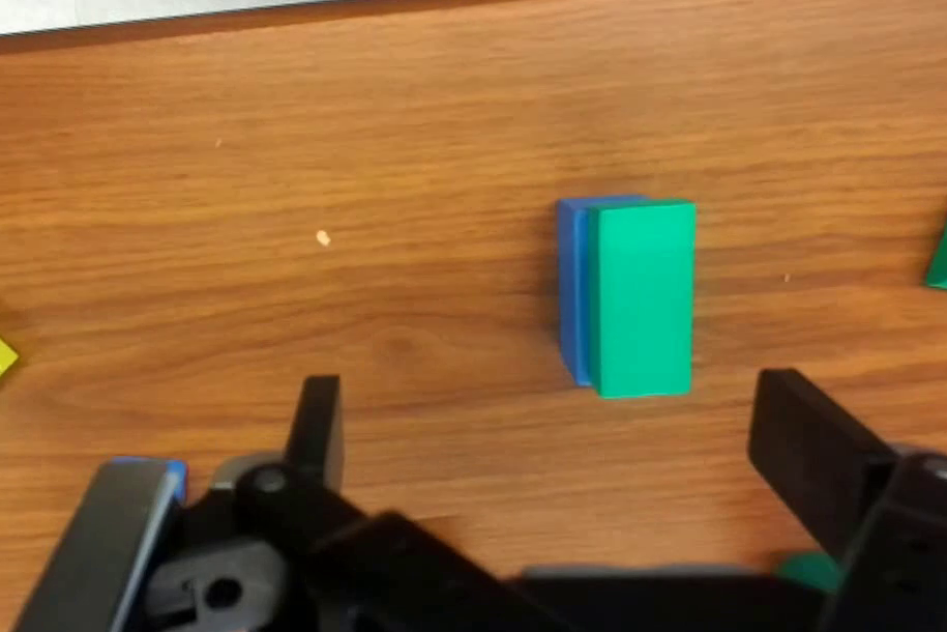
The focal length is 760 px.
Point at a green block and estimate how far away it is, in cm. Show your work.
Position in the image: (641, 233)
Edges: (642, 202), (642, 395)
Size in the image = 395 − 202 = 193 px
Physical size ≈ 6.0 cm
Distance = focal length × physical size / size in the image = 760 × 6.0 / 193 = 23.6 cm
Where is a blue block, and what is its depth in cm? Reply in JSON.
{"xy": [571, 207], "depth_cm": 24.9}
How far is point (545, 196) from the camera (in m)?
0.269
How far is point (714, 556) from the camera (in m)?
0.308
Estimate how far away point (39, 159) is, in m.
0.267
